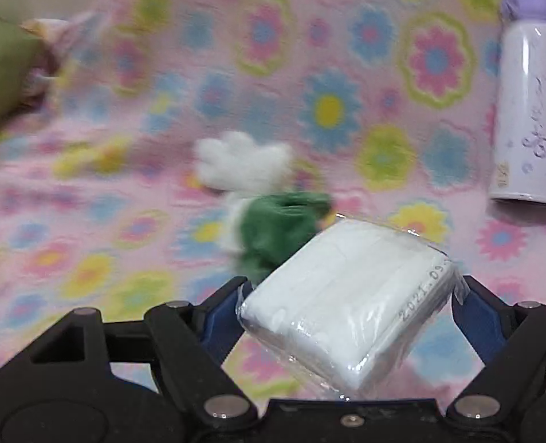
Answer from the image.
How far is the spot at (68,345) from where the picture was taken (centimetres)? Roughly is fine. Don't use digits.
Eight centimetres.
What's the z-distance of the wrapped white tissue pack located at (348,308) from the camera (centimetres)? Roughly is fine. Don't use digits.
Eleven centimetres.
Say which is nearer to the lens: the spot at (176,62) or the spot at (274,239).
The spot at (274,239).
Quick sanity check: the spot at (133,287) more than 50 centimetres out from the camera? Write 1 for yes and 0 for no.
0
From the spot at (68,345), how far is the wrapped white tissue pack located at (348,308) (centimetres)? Roughly is fine. Don't use digits.
Seven centimetres.
Let me know the depth of the spot at (255,304). (in centimetres) Roughly is fine. Don't use digits.
Twelve centimetres.
